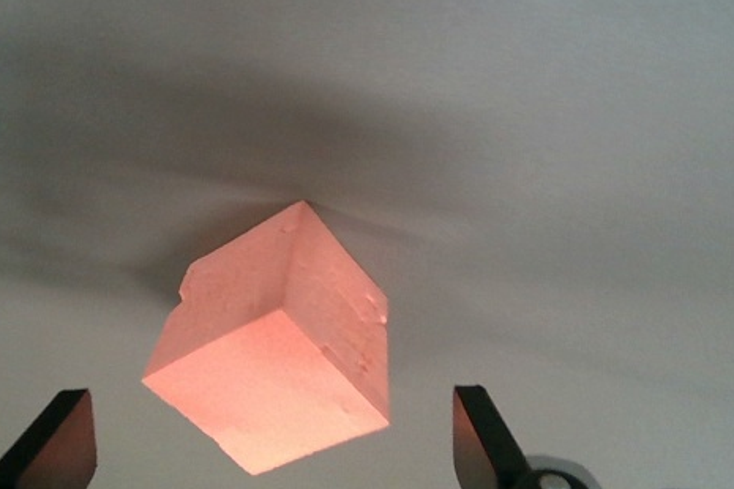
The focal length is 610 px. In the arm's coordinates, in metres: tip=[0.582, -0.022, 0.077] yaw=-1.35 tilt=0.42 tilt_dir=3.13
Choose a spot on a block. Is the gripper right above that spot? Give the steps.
Block: pixel (270, 355)
Spot straight below the gripper: (286, 332)
Error right in the picture ≈ -0.005 m
Error up in the picture ≈ -0.010 m
Picture right, in the arm's axes = (cos(yaw), sin(yaw)) = (cos(-1.35), sin(-1.35)) = (0.219, -0.976)
Picture up, in the arm's axes = (-sin(yaw), cos(yaw)) = (0.976, 0.219)
Move = error right · picture right + error up · picture up = -0.005 · (0.219, -0.976) + (-0.010) · (0.976, 0.219) = (-0.011, 0.003) m
Target = tip + move = (0.582, -0.022) + (-0.011, 0.003) = (0.571, -0.019) m
Length of the move = √((-0.011)² + 0.003²) = 0.011 m
Lined up (within 0.02 m)? 0.011 < 0.02, so yes
